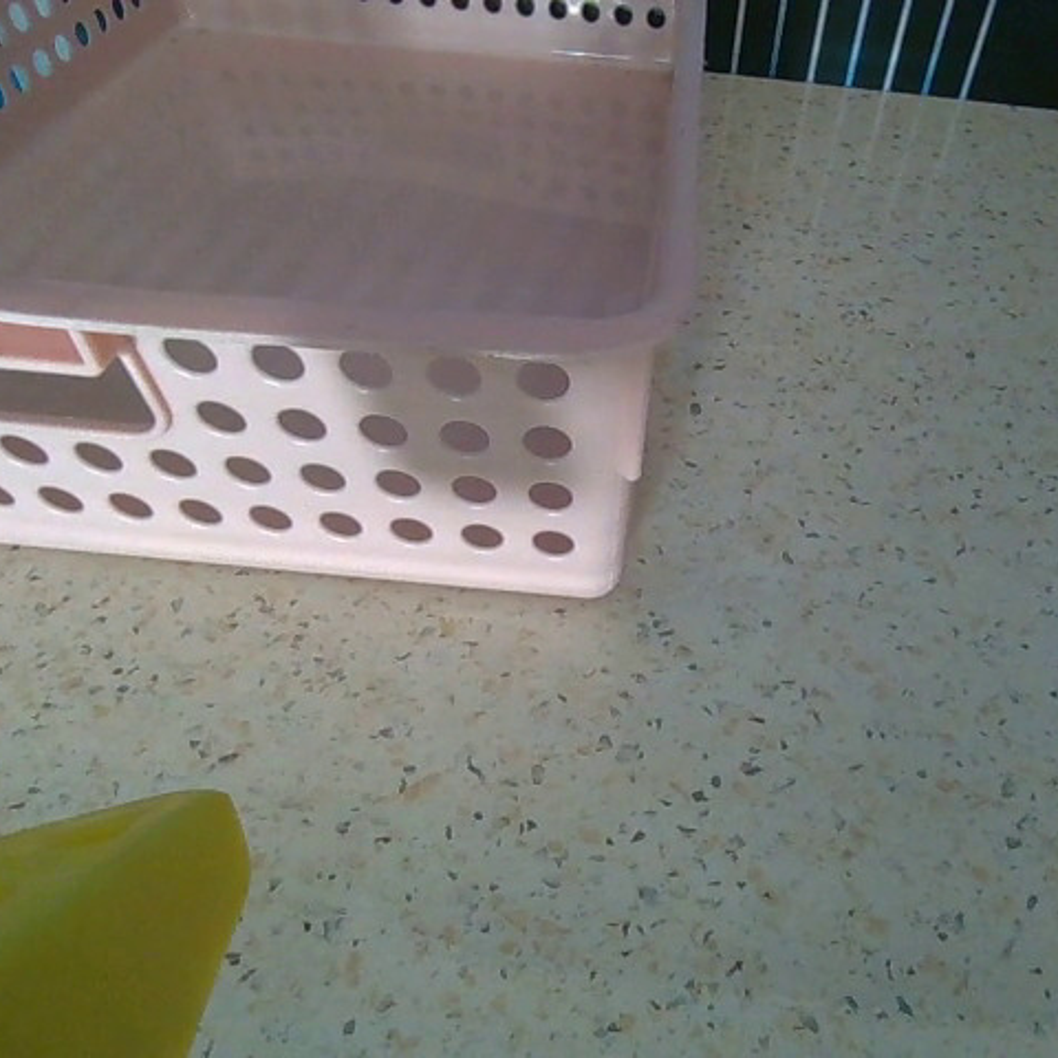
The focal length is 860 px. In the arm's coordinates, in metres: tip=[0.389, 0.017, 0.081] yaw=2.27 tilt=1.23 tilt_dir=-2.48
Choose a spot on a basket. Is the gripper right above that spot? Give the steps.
Basket: at (325, 276)
Going straight down, the gripper lands at: (629, 1012)
Gap right in the image: about -0.103 m
Gap up in the image: about 0.203 m
Image right, in the arm's axes = (cos(yaw), sin(yaw)) = (cos(2.27), sin(2.27)) = (-0.644, 0.765)
Image up, in the arm's axes = (-sin(yaw), cos(yaw)) = (-0.765, -0.644)
Move = gap right * image right + gap up * image up = -0.103 * (-0.644, 0.765) + 0.203 * (-0.765, -0.644) = (-0.089, -0.210) m
Target = tip + move = (0.389, 0.017) + (-0.089, -0.210) = (0.300, -0.193) m
Distance to move = sqrt((-0.089)^2 + (-0.210)^2) = 0.228 m
Lined up (within 0.02 m)? 0.228 >= 0.02, so no
